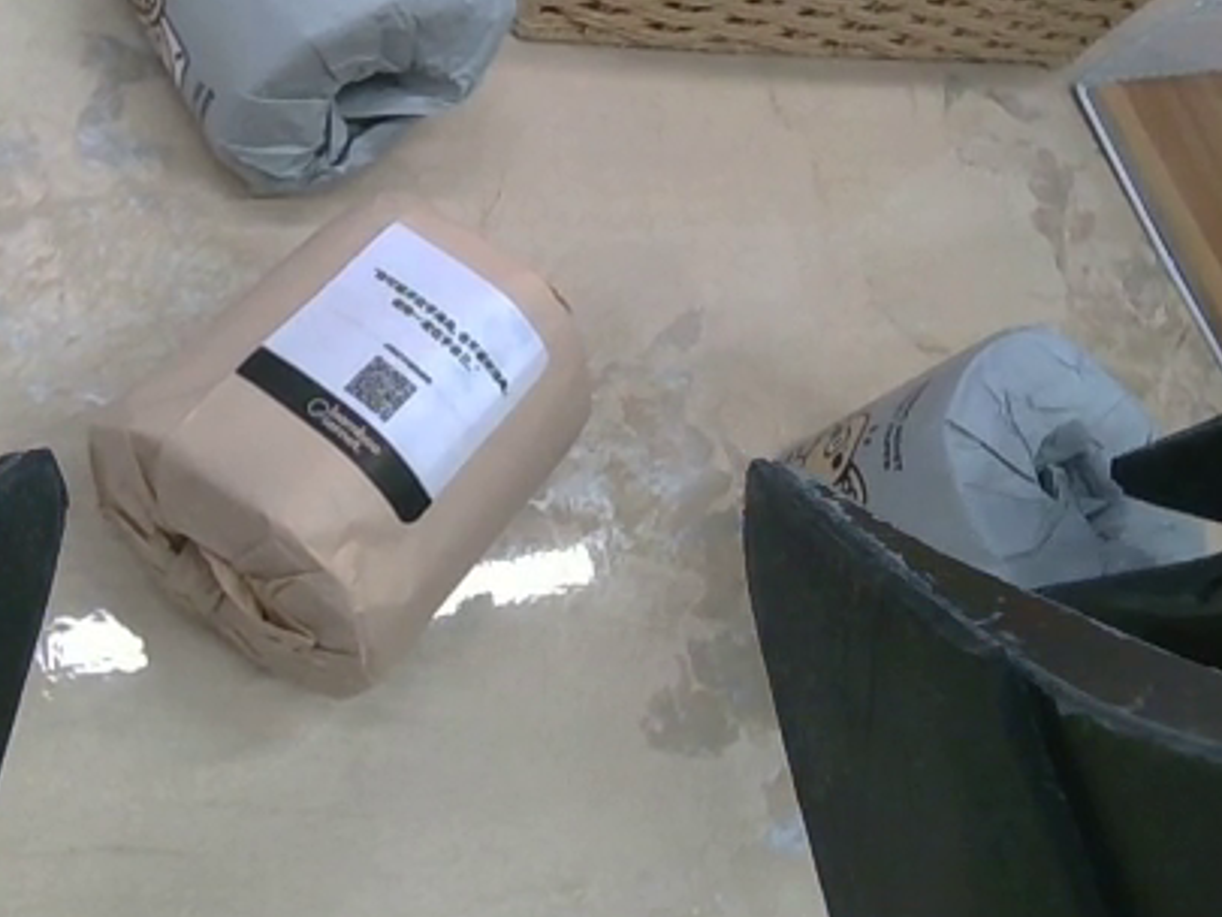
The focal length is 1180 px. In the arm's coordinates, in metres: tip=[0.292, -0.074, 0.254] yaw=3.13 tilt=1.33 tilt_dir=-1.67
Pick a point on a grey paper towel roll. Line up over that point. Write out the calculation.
Grey paper towel roll: at (318, 7)
Going straight down, the gripper lands at: (154, 723)
Error right in the image ≈ 0.015 m
Error up in the image ≈ 0.197 m
Image right, in the arm's axes = (cos(yaw), sin(yaw)) = (cos(3.13), sin(3.13)) = (-1.000, 0.012)
Image up, in the arm's axes = (-sin(yaw), cos(yaw)) = (-0.012, -1.000)
Move = error right * image right + error up * image up = 0.015 * (-1.000, 0.012) + 0.197 * (-0.012, -1.000) = (-0.017, -0.197) m
Target = tip + move = (0.292, -0.074) + (-0.017, -0.197) = (0.275, -0.271) m
Length of the move = sqrt((-0.017)^2 + (-0.197)^2) = 0.198 m
Lined up before the move (within 0.02 m)? 0.198 >= 0.02, so no
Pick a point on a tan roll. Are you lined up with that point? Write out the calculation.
Tan roll: at (327, 460)
Going straight down, the gripper lands at: (154, 723)
Error right in the image ≈ 0.022 m
Error up in the image ≈ 0.049 m
Image right, in the arm's axes = (cos(yaw), sin(yaw)) = (cos(3.13), sin(3.13)) = (-1.000, 0.012)
Image up, in the arm's axes = (-sin(yaw), cos(yaw)) = (-0.012, -1.000)
Move = error right * image right + error up * image up = 0.022 * (-1.000, 0.012) + 0.049 * (-0.012, -1.000) = (-0.023, -0.049) m
Target = tip + move = (0.292, -0.074) + (-0.023, -0.049) = (0.269, -0.123) m
Length of the move = sqrt((-0.023)^2 + (-0.049)^2) = 0.054 m
Lined up (within 0.02 m)? 0.054 >= 0.02, so no
